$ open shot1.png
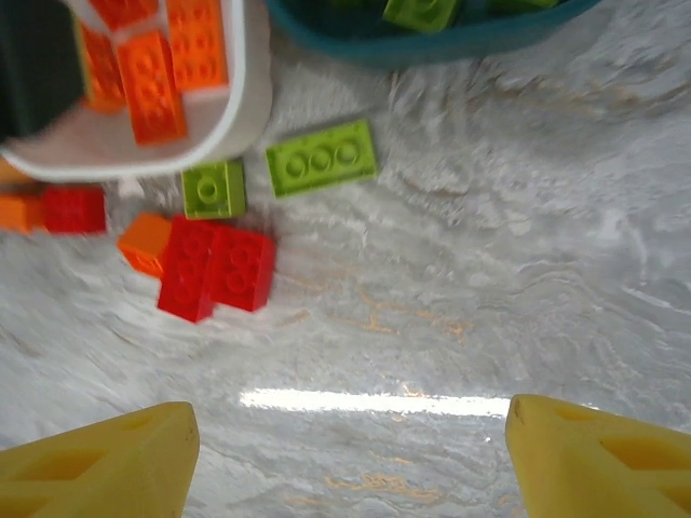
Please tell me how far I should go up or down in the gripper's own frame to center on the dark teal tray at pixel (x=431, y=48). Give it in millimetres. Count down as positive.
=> -77
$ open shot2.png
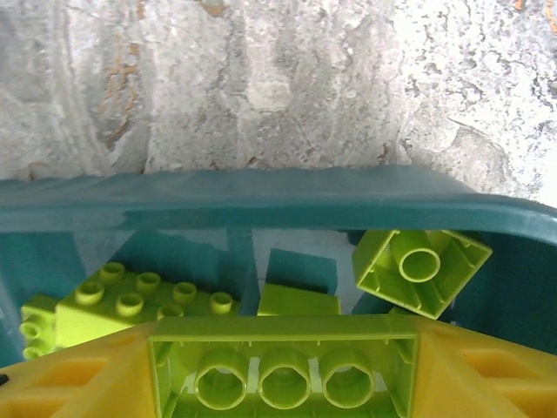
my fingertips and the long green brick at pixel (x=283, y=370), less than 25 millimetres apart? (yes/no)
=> Yes
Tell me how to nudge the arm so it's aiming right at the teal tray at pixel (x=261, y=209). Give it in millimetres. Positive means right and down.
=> [-4, -45]
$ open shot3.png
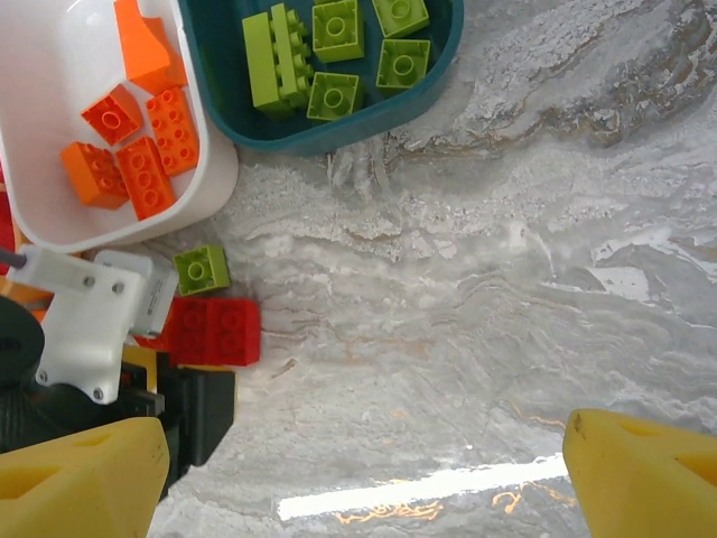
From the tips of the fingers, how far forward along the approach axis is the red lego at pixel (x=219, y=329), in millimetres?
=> 199
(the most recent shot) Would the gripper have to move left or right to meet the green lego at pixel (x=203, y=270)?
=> left
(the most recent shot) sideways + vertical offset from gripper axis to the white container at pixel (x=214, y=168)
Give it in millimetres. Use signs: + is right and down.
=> [-96, -9]
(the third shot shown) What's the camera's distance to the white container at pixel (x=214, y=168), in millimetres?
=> 288
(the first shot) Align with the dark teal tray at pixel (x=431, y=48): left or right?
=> right
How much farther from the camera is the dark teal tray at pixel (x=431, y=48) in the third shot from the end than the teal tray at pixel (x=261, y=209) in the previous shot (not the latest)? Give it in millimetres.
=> 116
